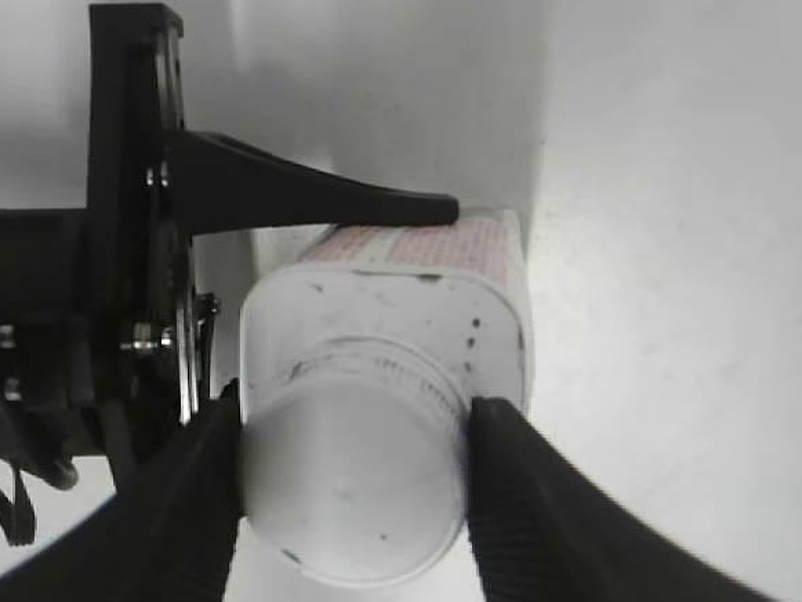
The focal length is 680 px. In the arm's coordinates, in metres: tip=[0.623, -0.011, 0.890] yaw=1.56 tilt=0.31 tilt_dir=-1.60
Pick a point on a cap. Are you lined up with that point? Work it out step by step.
Cap: pixel (352, 468)
Going straight down, the gripper lands at: (357, 448)
Gap right in the image: about 0.004 m
Gap up in the image: about 0.007 m, after correcting for the viewing angle (in raw pixels, the point is below the landing spot)
Image right, in the arm's axes = (cos(yaw), sin(yaw)) = (cos(1.56), sin(1.56)) = (0.011, 1.000)
Image up, in the arm's axes = (-sin(yaw), cos(yaw)) = (-1.000, 0.011)
Move = gap right * image right + gap up * image up = 0.004 * (0.011, 1.000) + 0.007 * (-1.000, 0.011) = (-0.007, 0.004) m
New position = tip + move = (0.623, -0.011) + (-0.007, 0.004) = (0.616, -0.007) m
Length of the move = sqrt((-0.007)^2 + 0.004^2) = 0.008 m
Lined up (within 0.02 m)? 0.008 < 0.02, so yes
